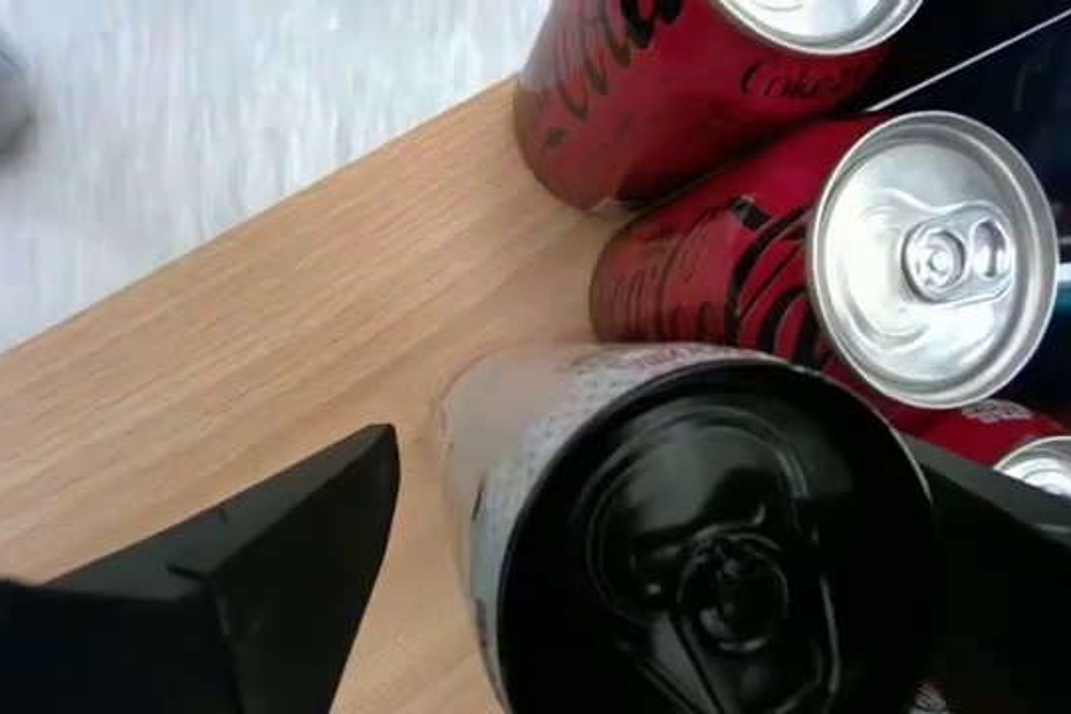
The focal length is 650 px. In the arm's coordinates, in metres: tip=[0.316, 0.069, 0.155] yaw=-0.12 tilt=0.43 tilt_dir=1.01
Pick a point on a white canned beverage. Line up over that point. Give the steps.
White canned beverage: at (703, 536)
Where the gripper would land: (625, 464)
Gap right in the picture ≈ -0.001 m
Gap up in the picture ≈ -0.004 m
Picture right, in the arm's axes = (cos(yaw), sin(yaw)) = (cos(-0.12), sin(-0.12)) = (0.993, -0.120)
Picture up, in the arm's axes = (-sin(yaw), cos(yaw)) = (0.120, 0.993)
Move = gap right * picture right + gap up * picture up = -0.001 * (0.993, -0.120) + (-0.004) * (0.120, 0.993) = (-0.001, -0.004) m
Goal = tip + move = (0.316, 0.069) + (-0.001, -0.004) = (0.315, 0.065) m
Length of the move = sqrt((-0.001)^2 + (-0.004)^2) = 0.004 m
Lined up before moving (within 0.02 m)? 0.004 < 0.02, so yes
